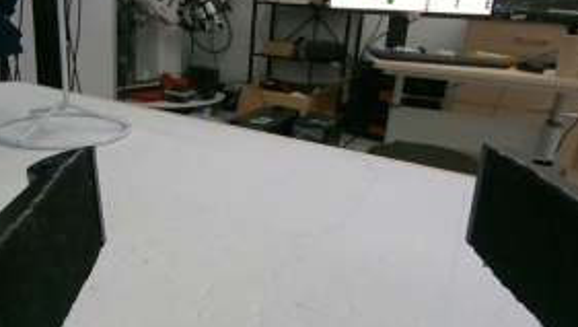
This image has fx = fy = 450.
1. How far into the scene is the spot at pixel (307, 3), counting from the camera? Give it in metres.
Its depth is about 2.964 metres.
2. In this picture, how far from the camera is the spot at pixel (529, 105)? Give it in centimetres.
Around 226.4 centimetres.
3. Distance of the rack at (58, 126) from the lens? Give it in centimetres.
Roughly 45.6 centimetres.
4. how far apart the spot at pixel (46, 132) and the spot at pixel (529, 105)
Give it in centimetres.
About 231.4 centimetres apart.
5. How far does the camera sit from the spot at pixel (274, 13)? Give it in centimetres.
Approximately 334.0 centimetres.
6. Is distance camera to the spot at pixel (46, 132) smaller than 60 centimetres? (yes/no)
yes
